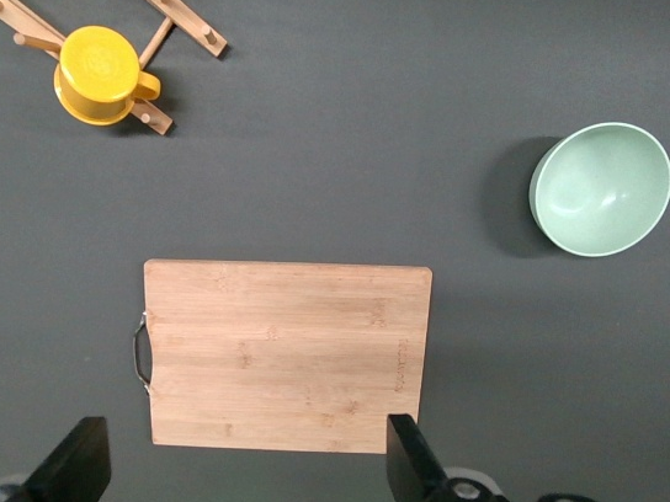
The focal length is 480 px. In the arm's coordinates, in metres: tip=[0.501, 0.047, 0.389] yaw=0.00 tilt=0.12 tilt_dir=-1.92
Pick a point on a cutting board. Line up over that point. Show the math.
Cutting board: pixel (280, 356)
Where the gripper would land: (284, 251)
Gap right in the picture ≈ -0.007 m
Gap up in the picture ≈ -0.125 m
Picture right, in the arm's axes = (cos(yaw), sin(yaw)) = (cos(0.00), sin(0.00)) = (1.000, 0.000)
Picture up, in the arm's axes = (-sin(yaw), cos(yaw)) = (0.000, 1.000)
Move = gap right × picture right + gap up × picture up = -0.007 × (1.000, 0.000) + (-0.125) × (0.000, 1.000) = (-0.007, -0.125) m
Target = tip + move = (0.501, 0.047) + (-0.007, -0.125) = (0.494, -0.078) m
Length of the move = √((-0.007)² + (-0.125)²) = 0.125 m
Already lined up (within 0.02 m)? 0.125 ≥ 0.02, so no
